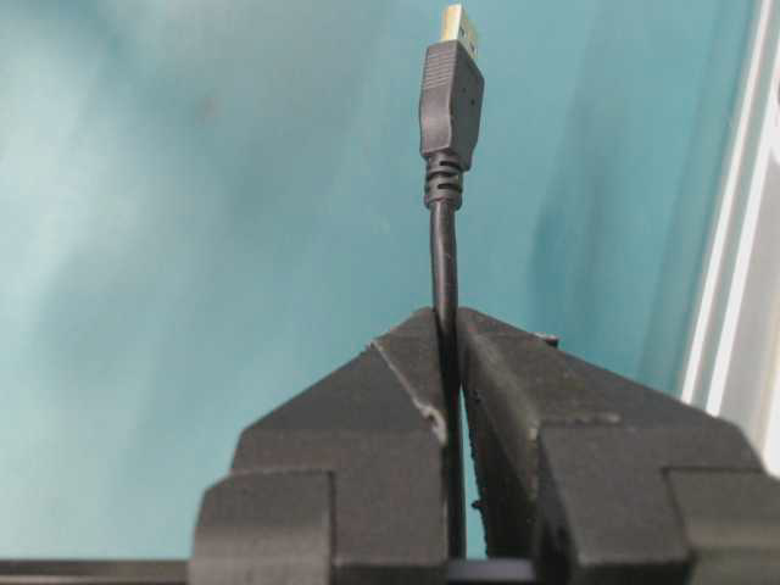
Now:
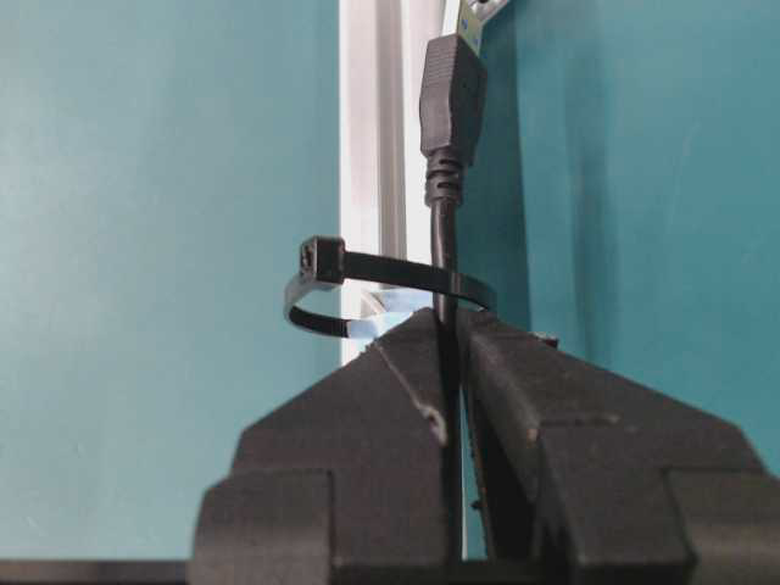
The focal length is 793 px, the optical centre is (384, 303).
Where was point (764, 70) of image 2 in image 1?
out of view
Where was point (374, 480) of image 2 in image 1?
on the gripper
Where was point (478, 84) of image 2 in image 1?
moved
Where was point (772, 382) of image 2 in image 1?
out of view
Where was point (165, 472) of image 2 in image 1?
[520, 209]
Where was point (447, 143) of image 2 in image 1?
moved
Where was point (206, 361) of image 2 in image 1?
[579, 127]
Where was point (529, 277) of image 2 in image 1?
out of view
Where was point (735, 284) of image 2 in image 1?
out of view
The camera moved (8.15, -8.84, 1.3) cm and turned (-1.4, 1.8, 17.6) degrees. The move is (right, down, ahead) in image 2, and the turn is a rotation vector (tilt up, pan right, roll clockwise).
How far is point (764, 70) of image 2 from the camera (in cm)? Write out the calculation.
Match in image 1: out of view, so can't triangulate
Estimated depth ≈ 23.2 cm
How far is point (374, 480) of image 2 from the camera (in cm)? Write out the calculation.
Match in image 1: it moves with the camera, so can't triangulate
Estimated depth ≈ 7.4 cm
